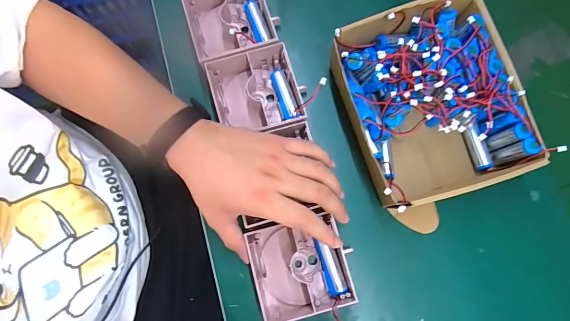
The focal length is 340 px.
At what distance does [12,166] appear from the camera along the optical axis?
327mm

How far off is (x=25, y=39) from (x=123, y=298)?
0.32 m

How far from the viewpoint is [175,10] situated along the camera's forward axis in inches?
21.91

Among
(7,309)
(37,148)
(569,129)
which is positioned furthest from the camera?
(569,129)

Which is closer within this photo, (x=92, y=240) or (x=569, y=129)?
(x=92, y=240)

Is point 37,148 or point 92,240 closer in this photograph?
point 37,148

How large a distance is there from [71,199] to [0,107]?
11.9 centimetres

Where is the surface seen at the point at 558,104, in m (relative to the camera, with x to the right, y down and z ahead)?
(0.367, -0.074, 0.456)

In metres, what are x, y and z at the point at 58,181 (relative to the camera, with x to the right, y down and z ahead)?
(-0.252, 0.023, 0.380)

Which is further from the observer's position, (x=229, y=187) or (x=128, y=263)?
(x=128, y=263)

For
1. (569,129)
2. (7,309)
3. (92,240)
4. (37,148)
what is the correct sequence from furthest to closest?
1. (569,129)
2. (92,240)
3. (37,148)
4. (7,309)

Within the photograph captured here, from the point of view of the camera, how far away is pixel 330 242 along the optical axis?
34.7 cm

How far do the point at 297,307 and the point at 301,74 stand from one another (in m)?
0.30

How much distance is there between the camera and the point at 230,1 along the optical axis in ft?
1.53

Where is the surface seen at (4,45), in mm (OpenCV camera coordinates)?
(-264, -108, 323)

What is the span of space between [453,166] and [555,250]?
151 millimetres

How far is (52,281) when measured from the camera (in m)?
0.35

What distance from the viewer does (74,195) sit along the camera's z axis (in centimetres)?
38.5

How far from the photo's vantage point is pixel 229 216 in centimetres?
36.3

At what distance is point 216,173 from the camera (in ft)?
1.08

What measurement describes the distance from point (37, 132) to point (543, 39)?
63.3cm

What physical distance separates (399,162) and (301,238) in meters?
0.16

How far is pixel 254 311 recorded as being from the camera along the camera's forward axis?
39.9cm
